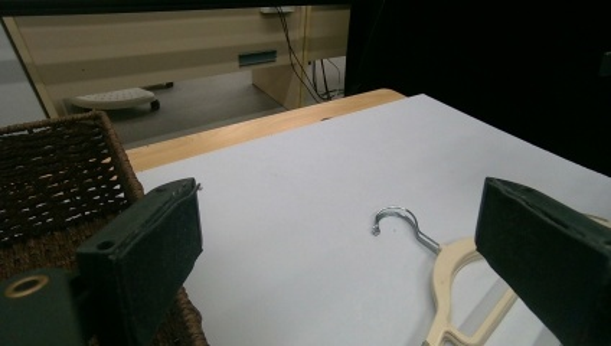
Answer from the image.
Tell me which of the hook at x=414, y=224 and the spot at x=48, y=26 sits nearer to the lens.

It's the hook at x=414, y=224.

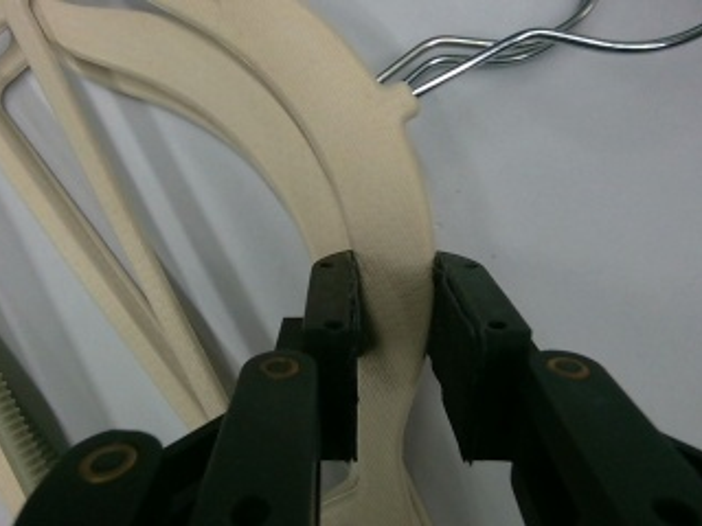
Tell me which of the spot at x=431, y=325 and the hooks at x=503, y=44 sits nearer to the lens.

It's the spot at x=431, y=325.

